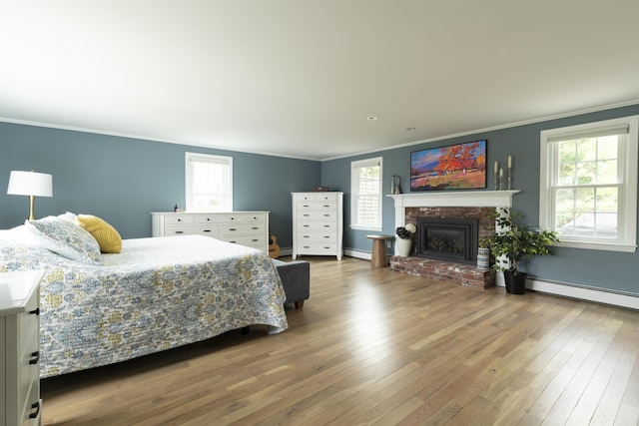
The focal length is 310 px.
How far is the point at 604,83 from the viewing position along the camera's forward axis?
2.78 metres

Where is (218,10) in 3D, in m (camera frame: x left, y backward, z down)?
(0.58, -1.76, -1.16)

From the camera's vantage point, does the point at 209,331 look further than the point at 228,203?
No

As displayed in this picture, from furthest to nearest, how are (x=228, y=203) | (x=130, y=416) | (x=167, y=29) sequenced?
(x=228, y=203), (x=167, y=29), (x=130, y=416)

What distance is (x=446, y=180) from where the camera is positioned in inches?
194

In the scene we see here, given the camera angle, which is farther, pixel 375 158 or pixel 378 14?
pixel 375 158

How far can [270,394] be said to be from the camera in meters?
1.79

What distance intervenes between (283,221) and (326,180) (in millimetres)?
1439

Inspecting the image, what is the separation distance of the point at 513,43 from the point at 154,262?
296 cm

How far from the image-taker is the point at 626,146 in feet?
11.0

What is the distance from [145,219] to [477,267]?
16.9 ft

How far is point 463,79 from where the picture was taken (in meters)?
2.71

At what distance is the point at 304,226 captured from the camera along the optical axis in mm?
6430

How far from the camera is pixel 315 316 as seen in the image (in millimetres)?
3029

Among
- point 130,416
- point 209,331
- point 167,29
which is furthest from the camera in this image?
point 209,331

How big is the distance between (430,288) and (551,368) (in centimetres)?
200

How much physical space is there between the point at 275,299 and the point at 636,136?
13.4ft

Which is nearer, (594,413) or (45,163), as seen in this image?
(594,413)

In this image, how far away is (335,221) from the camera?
249 inches

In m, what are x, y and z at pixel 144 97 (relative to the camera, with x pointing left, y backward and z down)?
(1.80, -3.16, -1.19)

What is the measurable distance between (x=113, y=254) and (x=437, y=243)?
4.45 meters

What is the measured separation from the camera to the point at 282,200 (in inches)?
263

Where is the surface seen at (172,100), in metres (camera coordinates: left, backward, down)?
(1.55, -3.25, -1.19)
